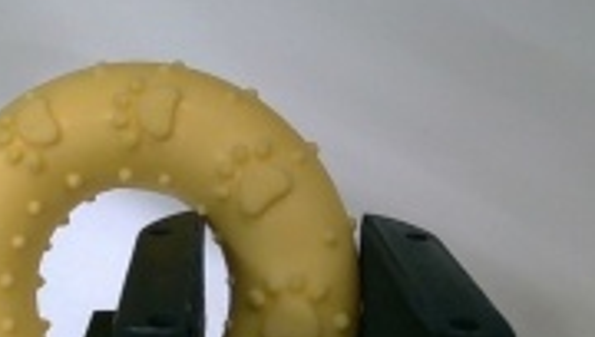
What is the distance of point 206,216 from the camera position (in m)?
0.100

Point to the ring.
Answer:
(285, 249)

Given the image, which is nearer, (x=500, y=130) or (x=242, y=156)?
(x=242, y=156)

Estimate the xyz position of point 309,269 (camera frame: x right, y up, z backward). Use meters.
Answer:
(0.001, -0.014, -0.096)

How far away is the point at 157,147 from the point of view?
97mm

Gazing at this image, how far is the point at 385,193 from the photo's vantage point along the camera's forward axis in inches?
10.00

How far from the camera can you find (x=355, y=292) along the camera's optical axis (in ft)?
0.322

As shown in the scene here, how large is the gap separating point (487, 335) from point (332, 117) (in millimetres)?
169

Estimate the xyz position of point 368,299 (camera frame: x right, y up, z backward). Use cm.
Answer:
(0.9, -1.7, -9.6)

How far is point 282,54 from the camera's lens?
22.7 centimetres

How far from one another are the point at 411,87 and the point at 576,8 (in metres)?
0.056

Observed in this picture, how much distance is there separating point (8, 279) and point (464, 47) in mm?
132

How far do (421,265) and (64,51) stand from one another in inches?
8.69

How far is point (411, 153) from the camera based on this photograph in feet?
0.768

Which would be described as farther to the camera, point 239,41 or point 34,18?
point 34,18

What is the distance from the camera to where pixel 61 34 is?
269mm

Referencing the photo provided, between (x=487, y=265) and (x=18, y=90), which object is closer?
(x=487, y=265)

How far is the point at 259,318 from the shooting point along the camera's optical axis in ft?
0.311
